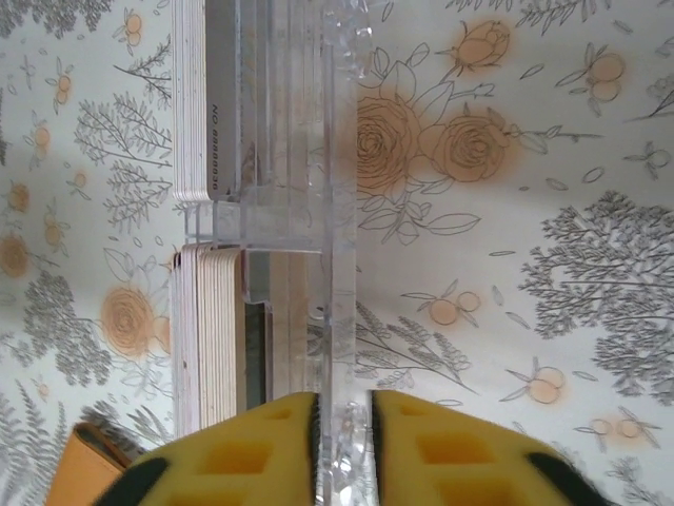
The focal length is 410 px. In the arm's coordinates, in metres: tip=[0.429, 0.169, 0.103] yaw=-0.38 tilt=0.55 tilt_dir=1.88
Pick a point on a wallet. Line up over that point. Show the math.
Wallet: pixel (92, 463)
Spot straight below the gripper: (417, 331)
Error right in the image ≈ -0.186 m
Error up in the image ≈ -0.086 m
Image right, in the arm's axes = (cos(yaw), sin(yaw)) = (cos(-0.38), sin(-0.38)) = (0.929, -0.371)
Image up, in the arm's axes = (-sin(yaw), cos(yaw)) = (0.371, 0.929)
Move = error right · image right + error up · image up = -0.186 · (0.929, -0.371) + (-0.086) · (0.371, 0.929) = (-0.205, -0.011) m
Goal = tip + move = (0.429, 0.169) + (-0.205, -0.011) = (0.224, 0.158) m
Length of the move = √((-0.205)² + (-0.011)²) = 0.205 m
Already lined up (within 0.02 m)? 0.205 ≥ 0.02, so no
